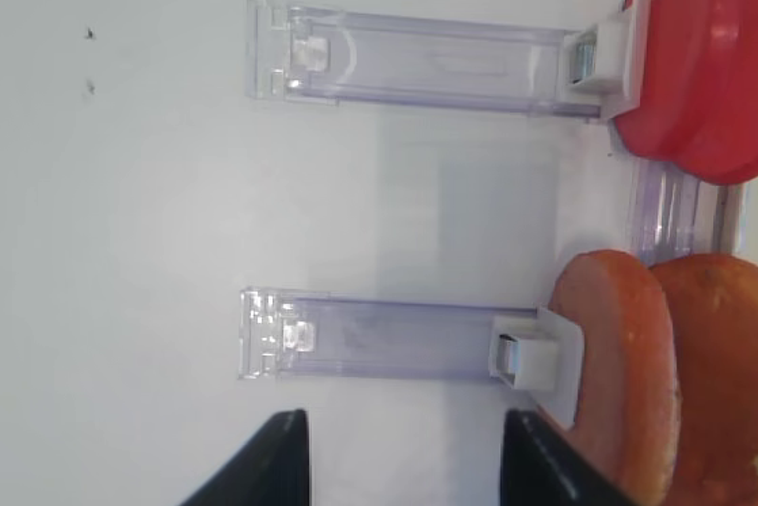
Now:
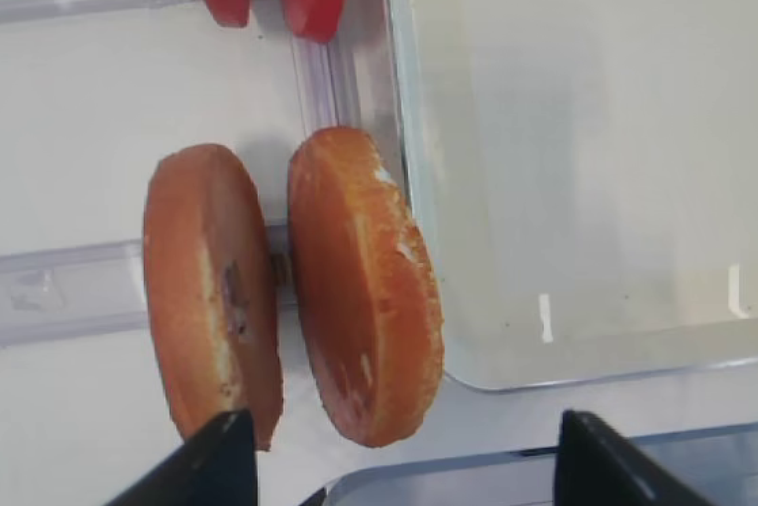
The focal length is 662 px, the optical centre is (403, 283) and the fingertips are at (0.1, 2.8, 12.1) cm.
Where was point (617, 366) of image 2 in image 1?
out of view
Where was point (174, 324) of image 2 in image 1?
[646, 410]
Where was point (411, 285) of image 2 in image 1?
out of view
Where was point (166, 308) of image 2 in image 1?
[642, 396]
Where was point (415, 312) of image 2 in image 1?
out of view
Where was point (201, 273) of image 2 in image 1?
[670, 371]
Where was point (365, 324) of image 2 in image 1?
out of view
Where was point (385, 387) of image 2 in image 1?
out of view
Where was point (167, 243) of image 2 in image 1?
[646, 342]
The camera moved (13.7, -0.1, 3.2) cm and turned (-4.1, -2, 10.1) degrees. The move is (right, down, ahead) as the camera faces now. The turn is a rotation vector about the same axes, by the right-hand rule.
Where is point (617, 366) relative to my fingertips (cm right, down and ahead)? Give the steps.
Same point in image 1: out of view, so can't triangulate
Depth by eye ≈ 26.5 cm
Right of the camera = (x - centre x) · depth / focal length = (617 - 403) · 26.5 / 662 = 8.6 cm
Down from the camera = (y - centre y) · depth / focal length = (366 - 283) · 26.5 / 662 = 3.3 cm
From the fingertips = (right, down, depth) - fingertips = (8.6, 3.3, 26.5) - (0.1, 2.8, 12.1) = (8.5, 0.5, 14.4) cm
Between the fingers? no
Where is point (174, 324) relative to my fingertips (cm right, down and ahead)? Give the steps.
Same point in image 1: (646, 410)
Lens distortion: small
Corrected for the turn = (646, 410) rotated by (4.1, 2, -10.1) degrees = (685, 317)
Parallax in x = 685 - 174 = 511 px
Pixels from centre = 685 - 403 = 282 px
Depth = (focal length · move right - pixels from centre · move ahead) / parallax = (662 · 13.7 - 282 · 3.2) / 511 = (9069.4 - 902.4) / 511 = 8167 / 511 = 16.0 cm
Right of the camera = (x - centre x) · depth / focal length = (174 - 403) · 16.0 / 662 = -5.5 cm
Down from the camera = (y - centre y) · depth / focal length = (324 - 283) · 16.0 / 662 = 1.0 cm
From the fingertips = (right, down, depth) - fingertips = (-5.5, 1.0, 16.0) - (0.1, 2.8, 12.1) = (-5.6, -1.8, 3.9) cm
Between the fingers? no
